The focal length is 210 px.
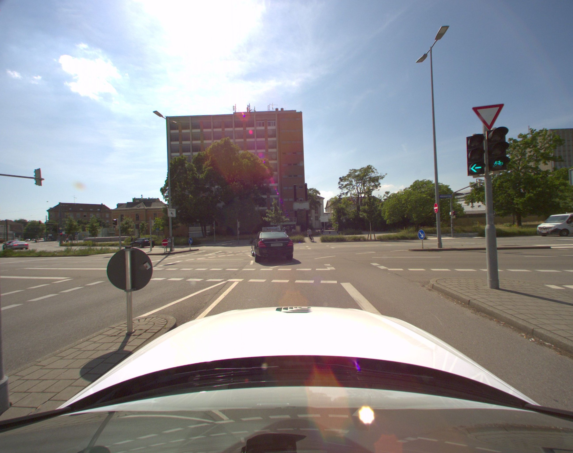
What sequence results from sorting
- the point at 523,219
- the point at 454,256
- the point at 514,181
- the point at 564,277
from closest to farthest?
the point at 564,277
the point at 454,256
the point at 514,181
the point at 523,219

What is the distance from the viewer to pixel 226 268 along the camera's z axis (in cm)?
880

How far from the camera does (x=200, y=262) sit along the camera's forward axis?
11374 mm

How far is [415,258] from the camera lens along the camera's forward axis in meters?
9.47

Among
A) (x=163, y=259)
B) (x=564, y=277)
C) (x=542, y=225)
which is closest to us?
(x=564, y=277)

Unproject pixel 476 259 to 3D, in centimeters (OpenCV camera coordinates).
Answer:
(748, 136, 863)

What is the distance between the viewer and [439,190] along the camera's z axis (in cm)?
1301

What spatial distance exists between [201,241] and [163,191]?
37.8 feet

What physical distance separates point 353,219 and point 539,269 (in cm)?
5272

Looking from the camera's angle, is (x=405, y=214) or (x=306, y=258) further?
(x=405, y=214)

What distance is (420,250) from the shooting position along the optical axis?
41.3 ft

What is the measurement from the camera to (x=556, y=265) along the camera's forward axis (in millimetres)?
6880

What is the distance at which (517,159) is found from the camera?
114 feet

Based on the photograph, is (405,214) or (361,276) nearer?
(361,276)

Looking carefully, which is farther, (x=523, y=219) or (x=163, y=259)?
(x=523, y=219)

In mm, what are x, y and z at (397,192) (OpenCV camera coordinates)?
(16836, -5027, 33883)

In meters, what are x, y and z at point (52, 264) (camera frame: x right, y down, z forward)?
(-15.35, 2.49, 13.85)

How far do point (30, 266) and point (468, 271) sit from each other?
22472mm

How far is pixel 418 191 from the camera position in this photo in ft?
102

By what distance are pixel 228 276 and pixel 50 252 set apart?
3158cm

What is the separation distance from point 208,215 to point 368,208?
1092 inches

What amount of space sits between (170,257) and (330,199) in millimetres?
55910

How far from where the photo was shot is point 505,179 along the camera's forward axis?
31.7 metres
